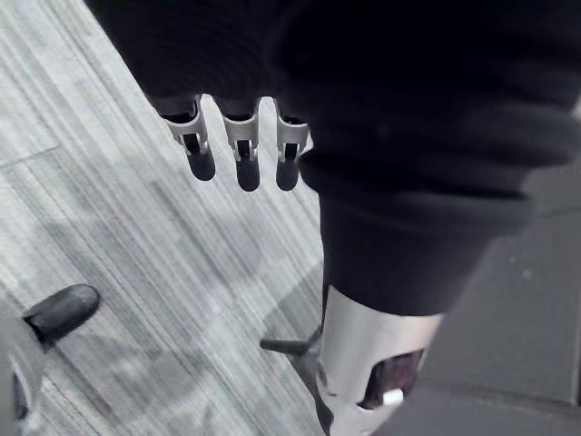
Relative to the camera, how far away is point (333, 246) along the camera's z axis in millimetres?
63

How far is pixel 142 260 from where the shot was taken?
58.7cm

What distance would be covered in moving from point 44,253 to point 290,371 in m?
0.618

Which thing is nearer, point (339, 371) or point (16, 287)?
point (339, 371)

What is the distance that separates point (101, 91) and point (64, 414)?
2.116 feet

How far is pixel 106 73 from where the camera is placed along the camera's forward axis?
2.019 feet

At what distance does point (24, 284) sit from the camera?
0.477m

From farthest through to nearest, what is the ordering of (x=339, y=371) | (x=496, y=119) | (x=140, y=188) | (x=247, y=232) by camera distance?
(x=247, y=232)
(x=140, y=188)
(x=339, y=371)
(x=496, y=119)

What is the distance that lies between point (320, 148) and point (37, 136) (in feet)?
2.320

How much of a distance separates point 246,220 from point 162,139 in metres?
0.284

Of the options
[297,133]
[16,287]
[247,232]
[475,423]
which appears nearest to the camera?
[297,133]

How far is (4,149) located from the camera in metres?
0.492

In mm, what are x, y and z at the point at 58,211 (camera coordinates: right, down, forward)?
(-457, -34, 523)

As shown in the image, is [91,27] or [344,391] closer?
[344,391]

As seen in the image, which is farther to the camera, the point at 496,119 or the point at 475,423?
the point at 475,423

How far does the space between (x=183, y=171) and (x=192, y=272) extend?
0.251m

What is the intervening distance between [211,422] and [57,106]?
744 mm

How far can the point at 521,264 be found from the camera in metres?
0.369

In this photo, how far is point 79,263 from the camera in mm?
527

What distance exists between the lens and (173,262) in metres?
0.622

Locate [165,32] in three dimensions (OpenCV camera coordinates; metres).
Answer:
(-0.030, -0.045, 0.062)

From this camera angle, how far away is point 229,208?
0.726 meters

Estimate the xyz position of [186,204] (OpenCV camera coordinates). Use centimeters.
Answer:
(-26.7, -5.8, 66.3)
